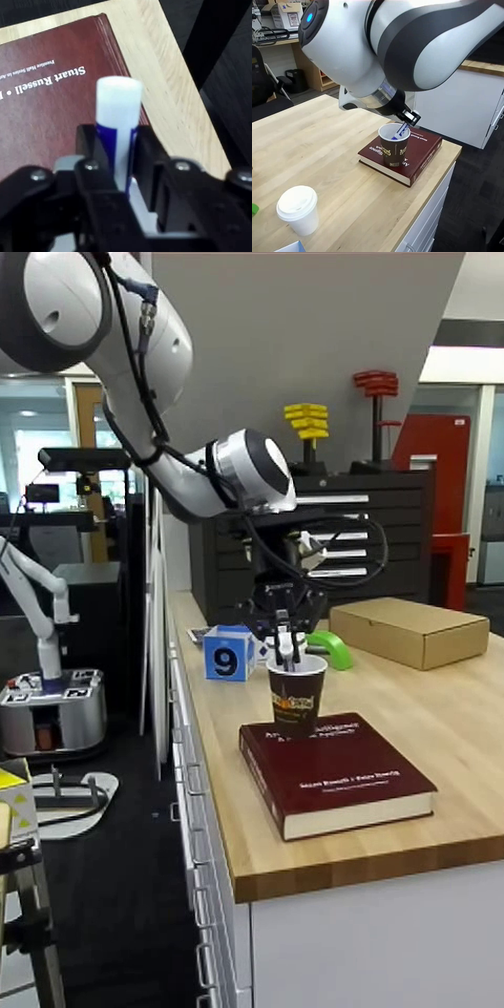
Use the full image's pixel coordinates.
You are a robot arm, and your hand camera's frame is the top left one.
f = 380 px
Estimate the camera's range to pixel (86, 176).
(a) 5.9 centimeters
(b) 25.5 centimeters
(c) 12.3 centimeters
c
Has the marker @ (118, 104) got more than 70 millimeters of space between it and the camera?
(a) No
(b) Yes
b
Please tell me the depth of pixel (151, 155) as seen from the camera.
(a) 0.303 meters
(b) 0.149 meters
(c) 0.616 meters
b
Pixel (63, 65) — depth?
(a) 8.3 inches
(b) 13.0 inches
b
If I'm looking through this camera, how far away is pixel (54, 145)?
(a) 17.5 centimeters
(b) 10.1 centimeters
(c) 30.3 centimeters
c
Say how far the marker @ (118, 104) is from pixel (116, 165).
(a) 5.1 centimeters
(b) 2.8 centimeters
b
